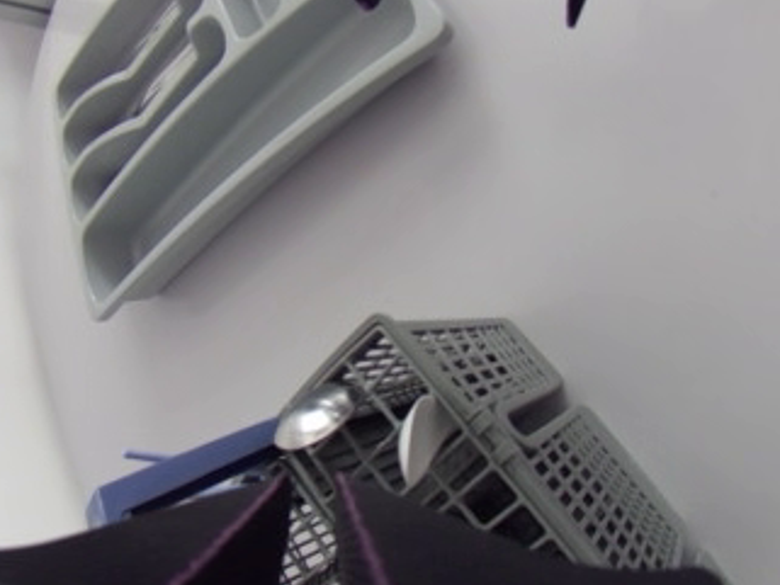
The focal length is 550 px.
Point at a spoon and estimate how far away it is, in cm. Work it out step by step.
Position in the image: (312, 421)
Opposite edges: (277, 446), (348, 395)
Span in the image = sqrt((348 - 277)^2 + (446 - 395)^2) = 87 px
Real span ≈ 2.9 cm
Depth = focal length * real span / span in the image = 550 * 2.9 / 87 = 18.3 cm
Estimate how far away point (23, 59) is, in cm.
89.2
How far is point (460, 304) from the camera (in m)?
0.29
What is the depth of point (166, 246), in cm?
36.9
